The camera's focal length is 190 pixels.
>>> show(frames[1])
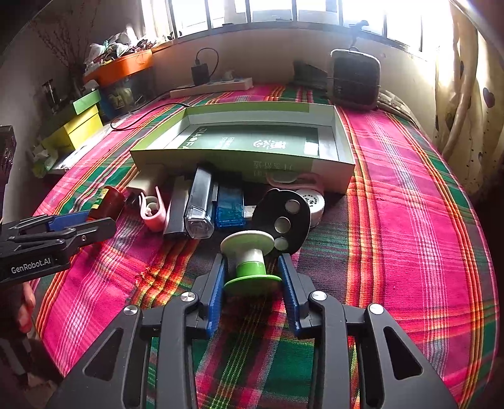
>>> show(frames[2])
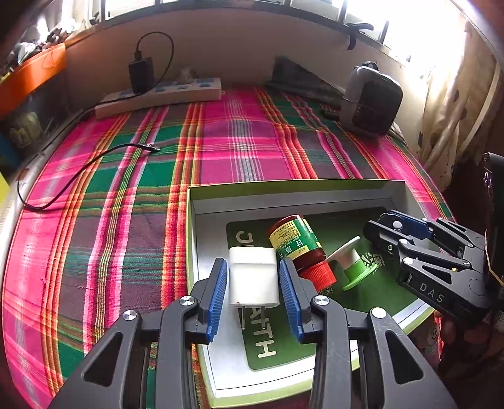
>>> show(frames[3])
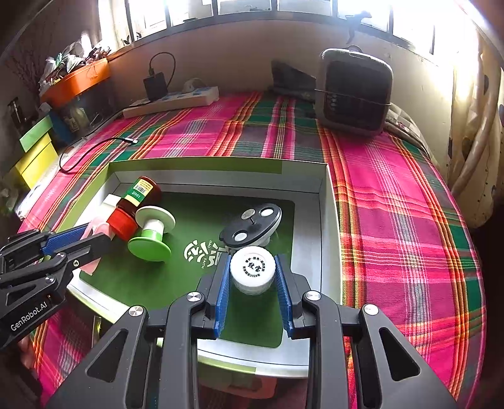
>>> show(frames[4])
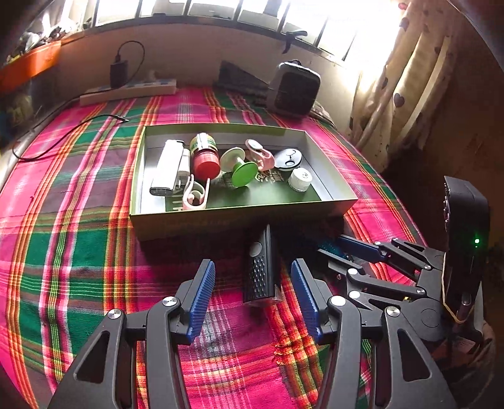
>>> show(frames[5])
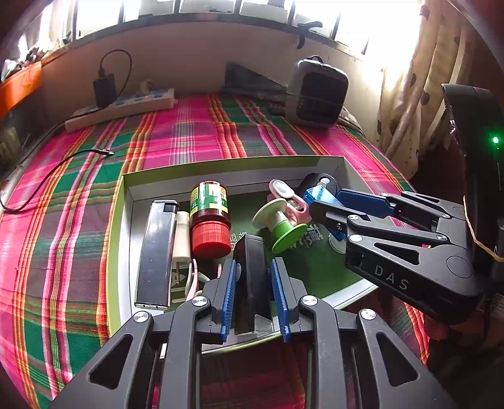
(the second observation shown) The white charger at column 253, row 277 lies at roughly 4.7 inches from the camera.
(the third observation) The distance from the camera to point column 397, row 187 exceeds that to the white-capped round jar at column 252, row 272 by 2.9 inches.
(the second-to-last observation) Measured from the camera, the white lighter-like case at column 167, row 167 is 6.6 inches away.
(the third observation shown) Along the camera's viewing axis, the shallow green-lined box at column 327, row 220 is 5.2 inches out.
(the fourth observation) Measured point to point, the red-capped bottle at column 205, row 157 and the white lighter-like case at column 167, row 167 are 1.6 inches apart.
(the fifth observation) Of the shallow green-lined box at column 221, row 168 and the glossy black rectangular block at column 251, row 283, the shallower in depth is the glossy black rectangular block.
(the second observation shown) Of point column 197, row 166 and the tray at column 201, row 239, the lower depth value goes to the tray at column 201, row 239.
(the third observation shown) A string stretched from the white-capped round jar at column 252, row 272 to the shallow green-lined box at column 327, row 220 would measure 2.6 inches.
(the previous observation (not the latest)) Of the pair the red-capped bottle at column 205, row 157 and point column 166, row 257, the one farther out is the red-capped bottle at column 205, row 157.
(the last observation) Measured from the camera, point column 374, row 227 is 3.9 inches away.
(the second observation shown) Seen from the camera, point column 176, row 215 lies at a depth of 6.4 inches.
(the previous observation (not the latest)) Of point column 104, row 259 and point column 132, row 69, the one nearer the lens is point column 104, row 259.
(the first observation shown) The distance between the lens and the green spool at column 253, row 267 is 4.0 inches.
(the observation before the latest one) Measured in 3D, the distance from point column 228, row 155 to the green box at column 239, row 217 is 3.2 inches.
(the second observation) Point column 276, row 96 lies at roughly 13.8 inches from the camera.
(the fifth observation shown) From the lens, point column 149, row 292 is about 3.7 inches away.
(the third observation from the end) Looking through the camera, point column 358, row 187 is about 7.2 inches away.
